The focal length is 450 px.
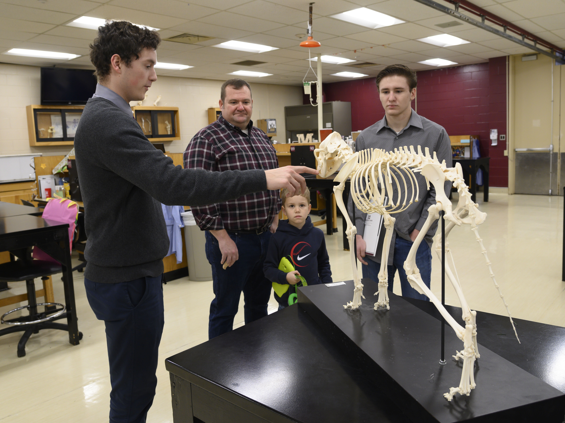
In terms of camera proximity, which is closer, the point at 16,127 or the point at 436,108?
the point at 16,127

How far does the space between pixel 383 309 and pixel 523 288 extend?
2.88 m

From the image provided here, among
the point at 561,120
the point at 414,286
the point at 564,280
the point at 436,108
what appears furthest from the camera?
the point at 436,108

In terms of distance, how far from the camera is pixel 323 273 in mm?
2590

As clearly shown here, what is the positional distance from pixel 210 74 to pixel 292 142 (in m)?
2.34

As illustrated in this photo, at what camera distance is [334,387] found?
1203 millimetres

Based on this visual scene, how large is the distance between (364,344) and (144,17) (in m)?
5.31

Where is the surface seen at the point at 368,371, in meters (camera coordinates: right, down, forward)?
(0.23, 0.43, 1.23)

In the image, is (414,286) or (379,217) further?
(379,217)

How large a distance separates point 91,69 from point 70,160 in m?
3.09

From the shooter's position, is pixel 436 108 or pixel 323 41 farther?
pixel 436 108

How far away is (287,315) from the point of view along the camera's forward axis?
1.72 metres

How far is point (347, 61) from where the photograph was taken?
9.34 meters

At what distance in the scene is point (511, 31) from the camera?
733 centimetres

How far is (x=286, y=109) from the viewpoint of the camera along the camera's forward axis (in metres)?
12.1

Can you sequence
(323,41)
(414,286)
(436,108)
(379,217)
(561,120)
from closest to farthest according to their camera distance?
(414,286)
(379,217)
(323,41)
(561,120)
(436,108)

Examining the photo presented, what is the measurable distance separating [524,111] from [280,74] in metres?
5.37

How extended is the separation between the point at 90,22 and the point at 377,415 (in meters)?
5.89

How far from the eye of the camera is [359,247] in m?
2.08

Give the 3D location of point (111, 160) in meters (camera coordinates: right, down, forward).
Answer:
(-0.50, -0.15, 1.30)

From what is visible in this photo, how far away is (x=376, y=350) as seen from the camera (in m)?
1.24

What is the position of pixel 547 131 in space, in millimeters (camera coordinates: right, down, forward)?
(5479, -1651, 9509)

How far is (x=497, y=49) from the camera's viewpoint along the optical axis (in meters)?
8.75
